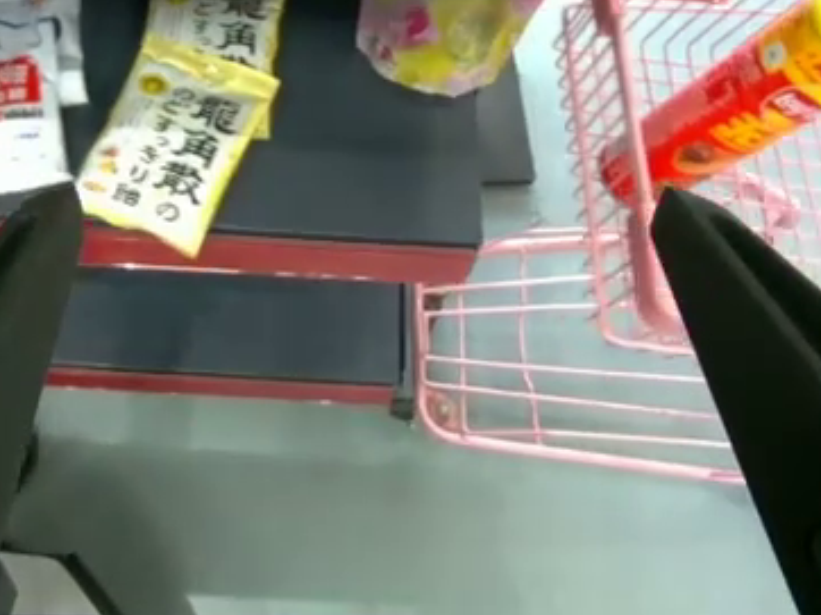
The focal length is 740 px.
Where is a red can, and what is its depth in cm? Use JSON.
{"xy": [765, 78], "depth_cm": 46.3}
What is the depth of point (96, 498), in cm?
106.9
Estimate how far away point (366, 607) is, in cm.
105.0
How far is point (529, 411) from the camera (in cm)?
112.7
